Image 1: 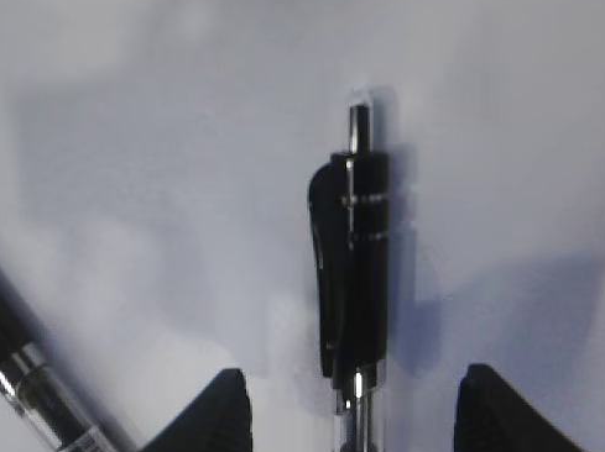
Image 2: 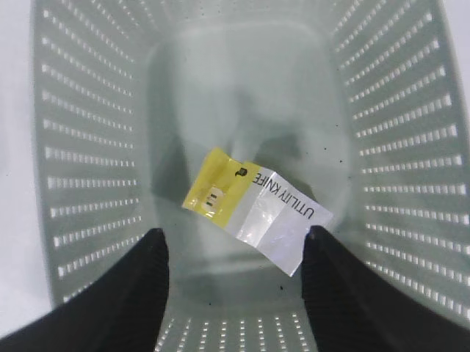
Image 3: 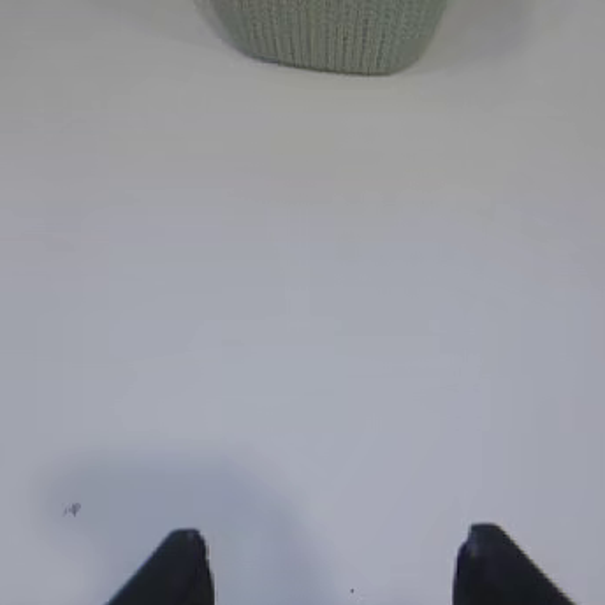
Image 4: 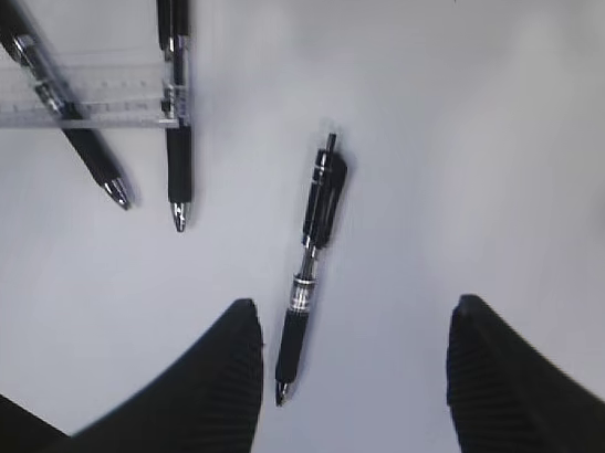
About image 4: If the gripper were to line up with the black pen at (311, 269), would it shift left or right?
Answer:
left
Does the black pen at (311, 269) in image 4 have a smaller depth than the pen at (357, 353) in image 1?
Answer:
no
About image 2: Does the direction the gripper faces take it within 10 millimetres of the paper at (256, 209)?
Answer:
no
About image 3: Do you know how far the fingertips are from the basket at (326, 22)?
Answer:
409 millimetres
